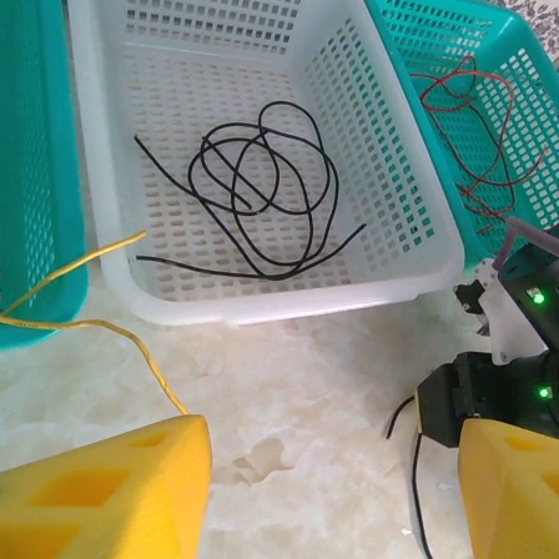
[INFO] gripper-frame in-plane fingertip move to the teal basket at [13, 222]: left: 23.1 centimeters / down: 5.5 centimeters
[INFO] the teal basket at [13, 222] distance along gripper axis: 25.5 centimeters
